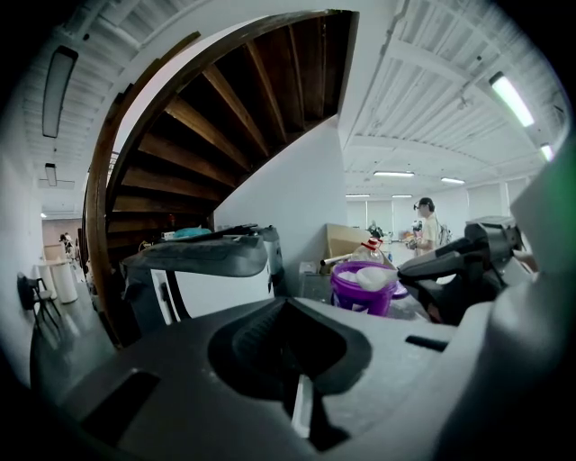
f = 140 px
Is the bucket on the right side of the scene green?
No, it's purple.
How far into the scene is pixel x=265, y=169, counting from the camera?
5.1 feet
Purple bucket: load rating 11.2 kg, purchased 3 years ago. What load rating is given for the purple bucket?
11.2 kg
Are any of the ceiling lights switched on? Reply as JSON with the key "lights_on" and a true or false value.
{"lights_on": true}
Range to the tub located at x=360, y=296?
0.8 feet
please estimate depth for pixel x=343, y=126
4.6 feet
distance from camera to pixel x=369, y=122?
5.0 feet
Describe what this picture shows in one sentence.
A wide fisheye view of a white-walled indoor space with the underside of a wooden staircase, a purple bucket, a dark robotic-looking arm, and a person standing in the background.
